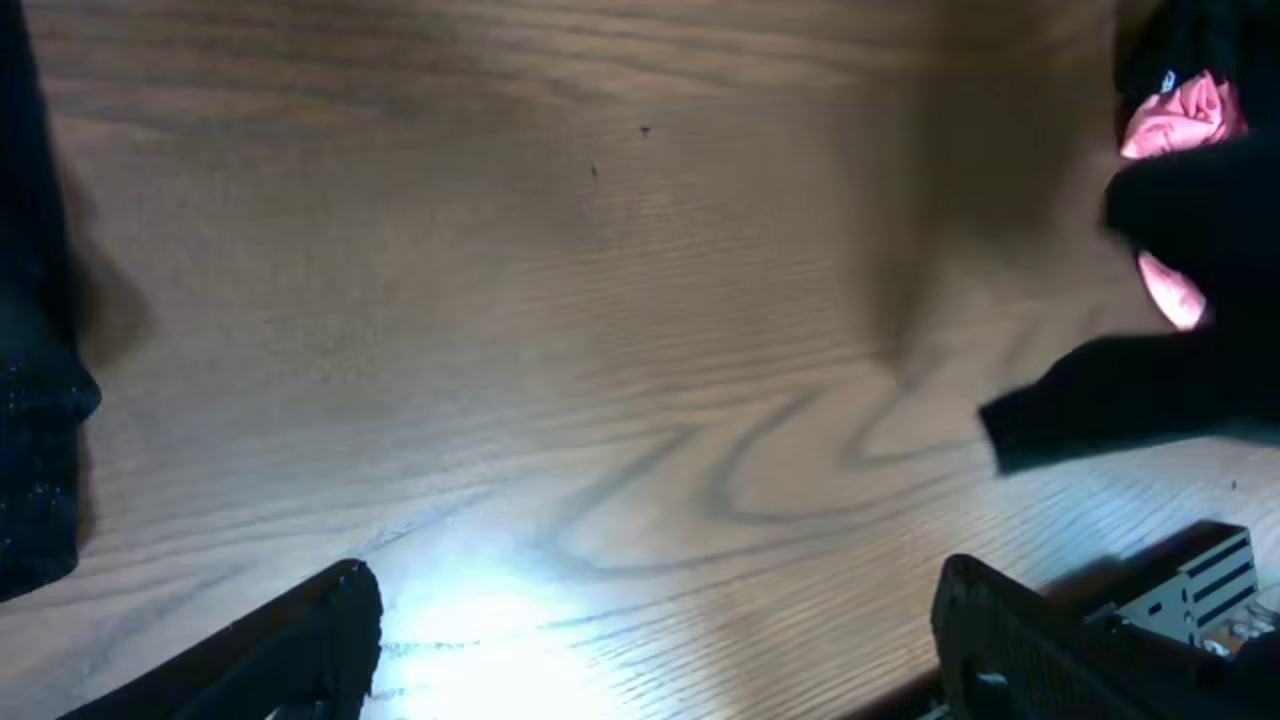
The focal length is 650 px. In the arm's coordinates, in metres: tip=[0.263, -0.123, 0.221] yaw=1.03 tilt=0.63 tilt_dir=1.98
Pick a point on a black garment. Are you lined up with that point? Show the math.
Black garment: at (47, 383)
Going straight down, the gripper lands at: (449, 451)
Offset right in the image ≈ -0.130 m
Offset up in the image ≈ 0.029 m
Image right, in the arm's axes = (cos(yaw), sin(yaw)) = (cos(1.03), sin(1.03)) = (0.515, 0.857)
Image up, in the arm's axes = (-sin(yaw), cos(yaw)) = (-0.857, 0.515)
Move = offset right × image right + offset up × image up = -0.130 × (0.515, 0.857) + 0.029 × (-0.857, 0.515) = (-0.092, -0.096) m
Goal = tip + move = (0.263, -0.123) + (-0.092, -0.096) = (0.171, -0.219) m
Distance to move = √((-0.092)² + (-0.096)²) = 0.133 m
Lined up (within 0.02 m)? 0.133 ≥ 0.02, so no
